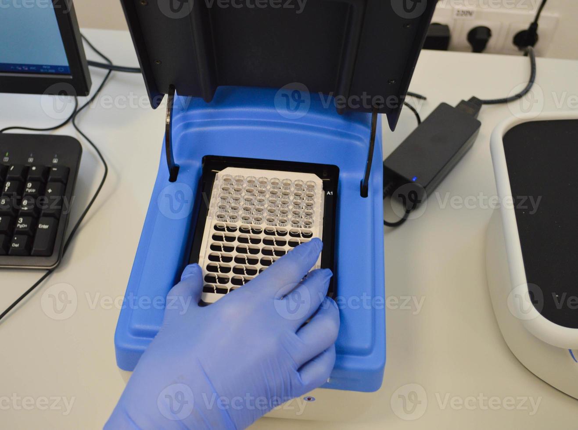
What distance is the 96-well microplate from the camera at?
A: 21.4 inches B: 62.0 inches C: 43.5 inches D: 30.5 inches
A: 21.4 inches
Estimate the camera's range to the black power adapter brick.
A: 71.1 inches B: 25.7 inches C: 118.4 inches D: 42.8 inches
B: 25.7 inches
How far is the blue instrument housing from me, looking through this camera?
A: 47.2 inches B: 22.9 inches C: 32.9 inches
B: 22.9 inches
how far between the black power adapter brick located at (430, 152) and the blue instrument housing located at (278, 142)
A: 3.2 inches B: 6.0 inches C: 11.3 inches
B: 6.0 inches
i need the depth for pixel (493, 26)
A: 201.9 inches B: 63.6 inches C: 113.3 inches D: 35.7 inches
D: 35.7 inches
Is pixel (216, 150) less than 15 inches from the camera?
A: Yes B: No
B: No
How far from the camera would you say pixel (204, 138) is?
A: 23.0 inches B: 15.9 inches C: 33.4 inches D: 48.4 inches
A: 23.0 inches
